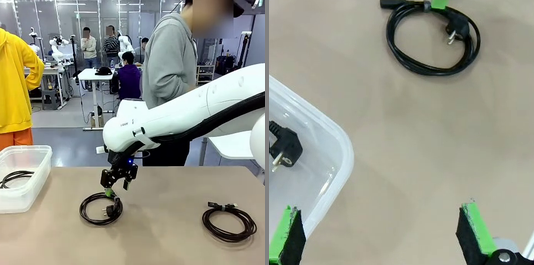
- Let me know the depth of pixel (415, 243). Give it in meters.
- 0.350 meters
- Along the viewing direction, how far away is pixel (432, 121) (meters)?
- 0.406 meters
- what is distance of pixel (336, 54) to the camera
Give it in meters.
- 0.421 meters
- Report the depth value at pixel (476, 249). Give it in meters.
- 0.106 meters
